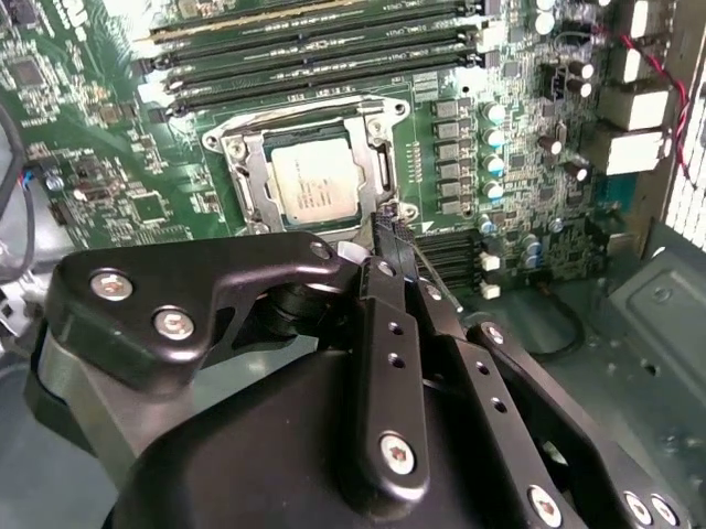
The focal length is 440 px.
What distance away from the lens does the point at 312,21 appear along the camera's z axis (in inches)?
7.41

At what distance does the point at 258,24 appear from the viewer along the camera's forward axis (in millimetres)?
189

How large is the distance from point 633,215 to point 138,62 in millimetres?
255

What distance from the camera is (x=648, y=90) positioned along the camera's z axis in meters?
0.186

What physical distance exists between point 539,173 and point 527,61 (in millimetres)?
58

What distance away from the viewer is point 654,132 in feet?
0.629

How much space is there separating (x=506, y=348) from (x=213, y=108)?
0.561ft

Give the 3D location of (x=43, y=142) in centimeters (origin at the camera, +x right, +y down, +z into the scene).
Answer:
(-15.3, -5.9, 21.5)

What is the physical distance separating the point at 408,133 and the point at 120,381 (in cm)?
18.2

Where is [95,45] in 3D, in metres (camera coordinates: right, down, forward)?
(-0.115, -0.097, 0.193)

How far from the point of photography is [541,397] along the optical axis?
0.339ft

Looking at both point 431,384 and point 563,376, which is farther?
point 563,376

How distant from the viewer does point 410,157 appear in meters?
0.224

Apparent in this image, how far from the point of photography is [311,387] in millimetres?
81

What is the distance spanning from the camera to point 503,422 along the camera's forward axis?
0.082 m

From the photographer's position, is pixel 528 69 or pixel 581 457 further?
pixel 528 69

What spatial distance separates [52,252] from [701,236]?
0.342 meters

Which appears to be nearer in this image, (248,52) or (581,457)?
(581,457)

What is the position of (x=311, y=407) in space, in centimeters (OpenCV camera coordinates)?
(-0.7, 2.6, 7.6)

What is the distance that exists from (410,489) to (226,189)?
0.649 ft

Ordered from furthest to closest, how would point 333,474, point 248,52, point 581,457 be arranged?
point 248,52 → point 581,457 → point 333,474

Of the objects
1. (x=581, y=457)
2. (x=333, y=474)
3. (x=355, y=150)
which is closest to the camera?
(x=333, y=474)

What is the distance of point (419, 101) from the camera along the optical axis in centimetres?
21.0
